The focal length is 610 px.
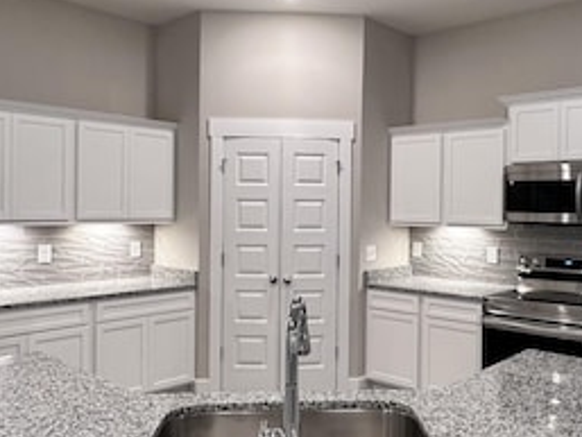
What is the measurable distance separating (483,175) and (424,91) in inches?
46.2

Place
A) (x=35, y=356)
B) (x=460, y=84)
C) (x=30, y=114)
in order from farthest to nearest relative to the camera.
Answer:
(x=460, y=84) → (x=30, y=114) → (x=35, y=356)

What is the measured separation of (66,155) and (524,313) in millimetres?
3272

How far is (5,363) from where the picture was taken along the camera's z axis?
2.26 meters

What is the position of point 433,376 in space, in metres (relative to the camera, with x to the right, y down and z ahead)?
(1.05, 1.15, 4.35)

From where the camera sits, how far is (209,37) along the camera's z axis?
4.71 meters

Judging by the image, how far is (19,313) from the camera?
12.7 ft

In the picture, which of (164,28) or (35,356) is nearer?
(35,356)

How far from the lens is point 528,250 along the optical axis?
4417 mm

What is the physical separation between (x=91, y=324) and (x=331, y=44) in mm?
2691

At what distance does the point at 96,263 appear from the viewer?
4.88 metres

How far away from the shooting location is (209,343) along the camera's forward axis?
15.4ft

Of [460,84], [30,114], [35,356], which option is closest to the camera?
[35,356]

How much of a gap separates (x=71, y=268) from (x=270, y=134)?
182 cm

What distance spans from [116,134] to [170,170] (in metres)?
0.52

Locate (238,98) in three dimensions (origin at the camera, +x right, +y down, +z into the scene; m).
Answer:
(-0.38, -0.93, 4.70)

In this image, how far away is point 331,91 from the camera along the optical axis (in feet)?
15.4

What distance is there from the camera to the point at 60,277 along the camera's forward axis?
15.4ft

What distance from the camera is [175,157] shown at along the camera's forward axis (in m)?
4.92

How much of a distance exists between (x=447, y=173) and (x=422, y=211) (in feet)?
1.21

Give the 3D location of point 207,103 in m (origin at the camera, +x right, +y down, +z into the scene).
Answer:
(-0.63, -0.89, 4.72)

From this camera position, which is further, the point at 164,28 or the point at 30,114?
the point at 164,28

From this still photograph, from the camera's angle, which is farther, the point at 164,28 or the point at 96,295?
the point at 164,28
